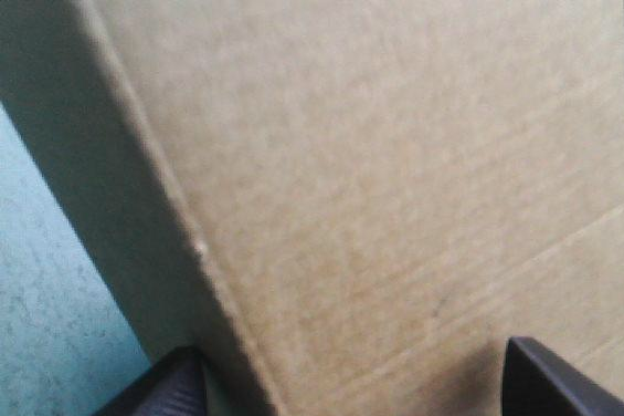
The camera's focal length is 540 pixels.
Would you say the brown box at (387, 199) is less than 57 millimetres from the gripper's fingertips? Yes.
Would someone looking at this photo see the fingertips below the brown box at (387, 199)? Yes.
